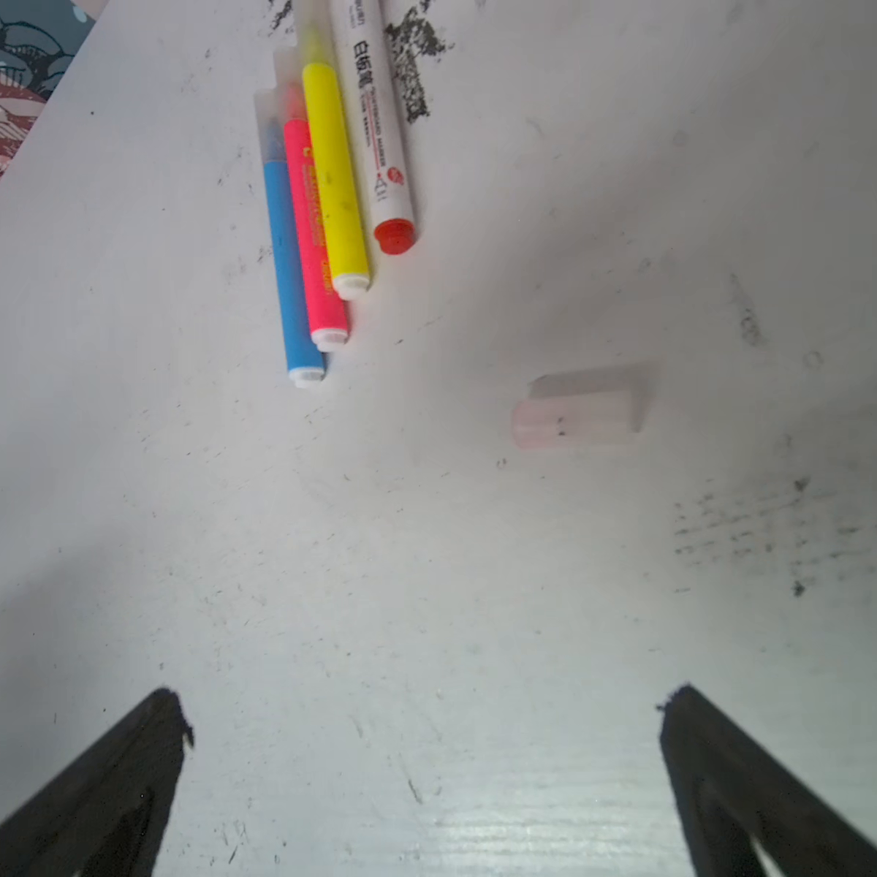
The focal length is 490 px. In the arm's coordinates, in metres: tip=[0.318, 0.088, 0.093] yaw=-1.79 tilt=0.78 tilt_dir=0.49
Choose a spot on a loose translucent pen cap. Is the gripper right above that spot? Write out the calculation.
Loose translucent pen cap: pixel (576, 414)
Going straight down, the gripper lands at: (554, 613)
Error right in the picture ≈ 0.011 m
Error up in the picture ≈ 0.061 m
Picture right, in the arm's axes = (cos(yaw), sin(yaw)) = (cos(-1.79), sin(-1.79)) = (-0.217, -0.976)
Picture up, in the arm's axes = (-sin(yaw), cos(yaw)) = (0.976, -0.217)
Move = error right * picture right + error up * picture up = 0.011 * (-0.217, -0.976) + 0.061 * (0.976, -0.217) = (0.057, -0.024) m
Target = tip + move = (0.318, 0.088) + (0.057, -0.024) = (0.375, 0.064) m
Length of the move = sqrt(0.057^2 + (-0.024)^2) = 0.062 m
Lined up (within 0.02 m)? 0.062 >= 0.02, so no
